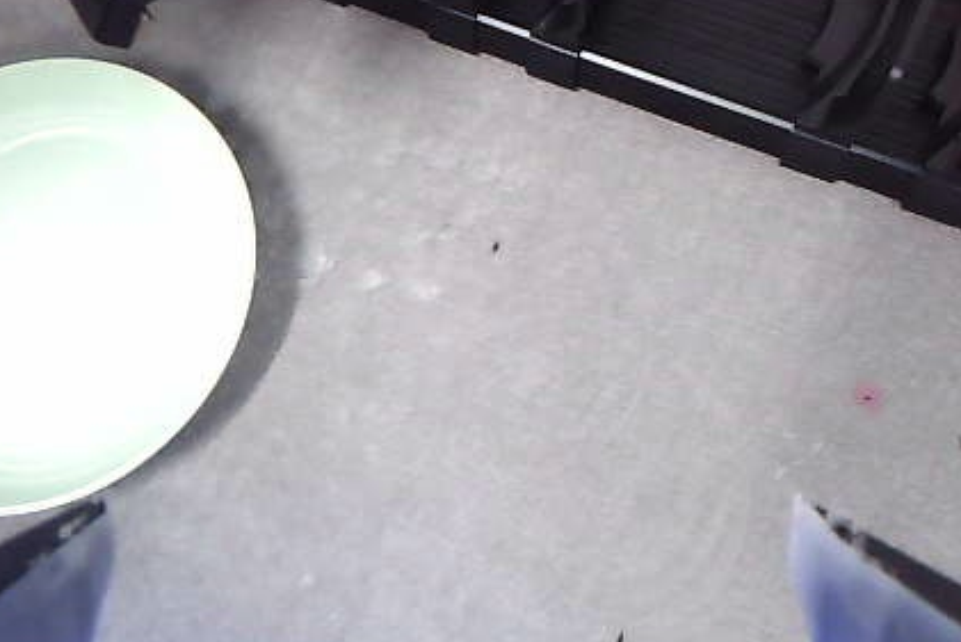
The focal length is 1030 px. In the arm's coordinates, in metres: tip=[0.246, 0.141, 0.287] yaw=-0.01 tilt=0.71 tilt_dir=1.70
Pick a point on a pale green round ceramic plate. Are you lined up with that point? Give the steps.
Pale green round ceramic plate: pixel (30, 275)
Where the gripper would land, going straight down: (553, 628)
Gap right in the picture ≈ -0.229 m
Gap up in the picture ≈ 0.151 m
Picture right, in the arm's axes = (cos(yaw), sin(yaw)) = (cos(-0.01), sin(-0.01)) = (1.000, -0.010)
Picture up, in the arm's axes = (-sin(yaw), cos(yaw)) = (0.010, 1.000)
Move = gap right × picture right + gap up × picture up = -0.229 × (1.000, -0.010) + 0.151 × (0.010, 1.000) = (-0.227, 0.153) m
Target = tip + move = (0.246, 0.141) + (-0.227, 0.153) = (0.019, 0.294) m
Distance to move = √((-0.227)² + 0.153²) = 0.274 m
Lined up (within 0.02 m)? 0.274 ≥ 0.02, so no
